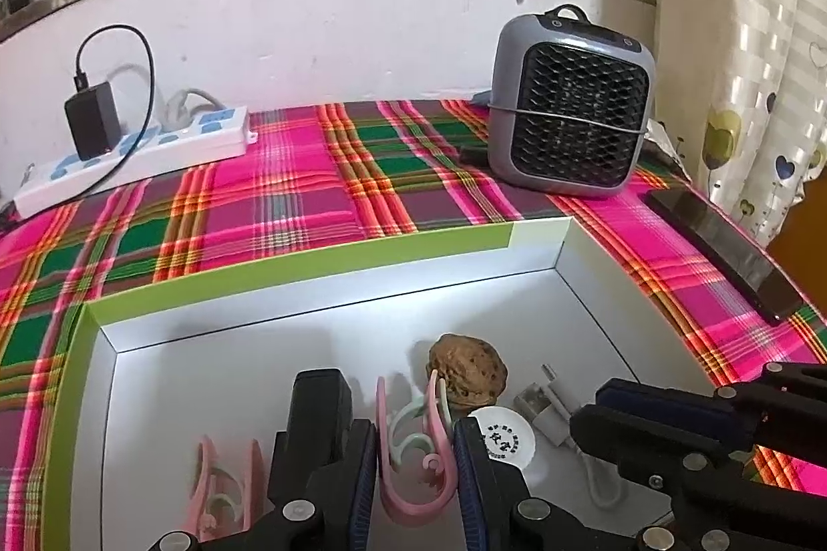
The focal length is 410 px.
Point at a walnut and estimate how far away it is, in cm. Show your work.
Pixel: (470, 365)
Opposite edges: (426, 366), (506, 379)
Size in the image = √((506 − 426)² + (379 − 366)²) = 81 px
Actual size ≈ 3.0 cm
Distance = focal length × actual size / size in the image = 410 × 3.0 / 81 = 15.2 cm
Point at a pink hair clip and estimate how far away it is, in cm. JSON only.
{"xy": [440, 464], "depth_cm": 11.6}
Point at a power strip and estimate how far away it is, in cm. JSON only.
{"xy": [214, 135], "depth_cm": 29.4}
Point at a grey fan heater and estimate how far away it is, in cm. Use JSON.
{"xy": [574, 85], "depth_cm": 22.6}
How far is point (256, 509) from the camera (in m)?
0.112
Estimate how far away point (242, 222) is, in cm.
24.3
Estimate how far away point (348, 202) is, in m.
0.263
